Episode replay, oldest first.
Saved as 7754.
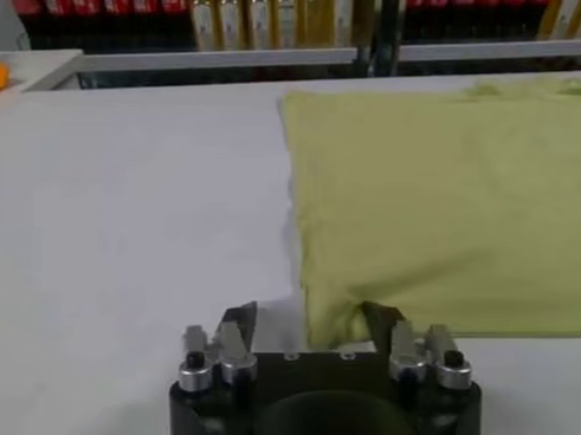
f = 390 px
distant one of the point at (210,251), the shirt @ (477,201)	the shirt @ (477,201)
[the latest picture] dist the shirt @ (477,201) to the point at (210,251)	21.5 centimetres
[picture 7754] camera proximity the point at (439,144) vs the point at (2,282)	the point at (2,282)
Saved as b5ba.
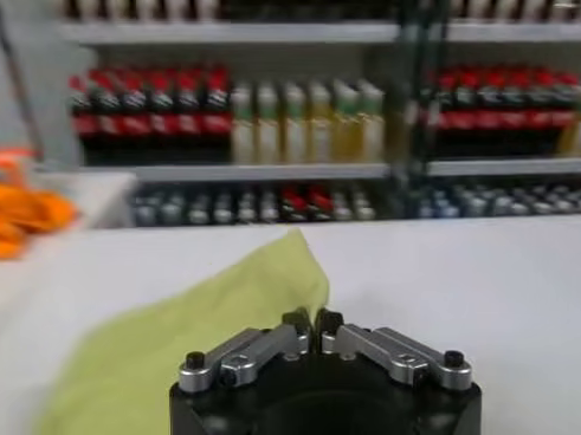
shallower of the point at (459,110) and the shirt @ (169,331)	the shirt @ (169,331)
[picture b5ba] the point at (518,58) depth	129.2 centimetres
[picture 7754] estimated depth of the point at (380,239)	27.5 centimetres
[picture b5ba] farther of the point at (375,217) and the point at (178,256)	the point at (375,217)
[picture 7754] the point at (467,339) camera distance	21.9 centimetres
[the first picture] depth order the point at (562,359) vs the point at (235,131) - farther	the point at (235,131)
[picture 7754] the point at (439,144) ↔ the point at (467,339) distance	22.6 centimetres
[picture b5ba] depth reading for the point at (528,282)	48.3 centimetres
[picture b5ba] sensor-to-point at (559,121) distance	109.2 centimetres
